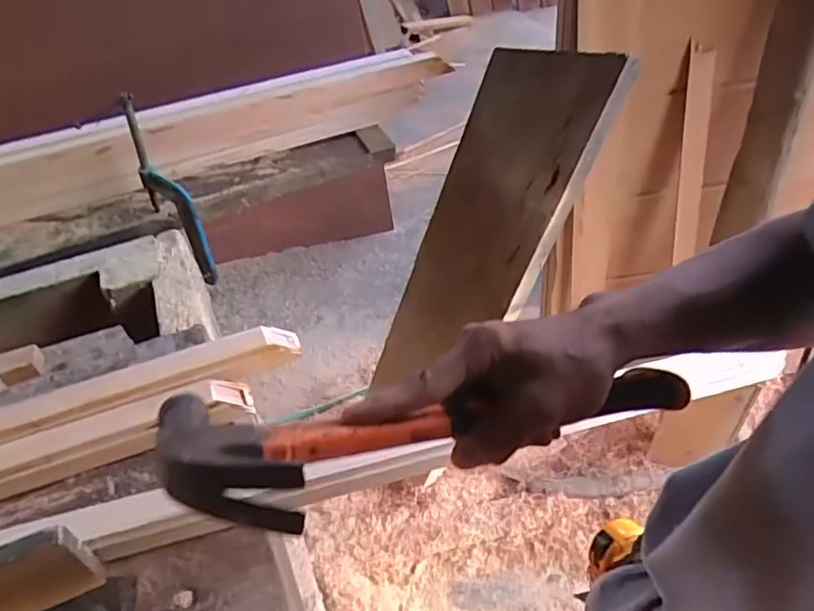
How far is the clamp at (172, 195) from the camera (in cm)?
105.8
